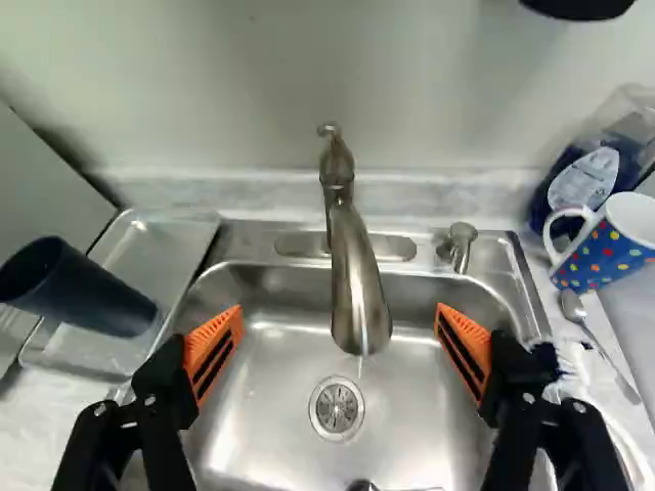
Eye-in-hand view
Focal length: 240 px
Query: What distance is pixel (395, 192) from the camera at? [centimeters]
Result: 44.1 centimeters
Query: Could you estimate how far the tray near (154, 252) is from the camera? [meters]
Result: 0.487 meters
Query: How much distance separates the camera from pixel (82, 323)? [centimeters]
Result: 31.0 centimeters
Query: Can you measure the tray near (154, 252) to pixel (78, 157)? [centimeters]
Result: 25.3 centimeters
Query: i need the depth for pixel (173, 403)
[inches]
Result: 4.3 inches
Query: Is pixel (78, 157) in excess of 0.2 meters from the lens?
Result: yep
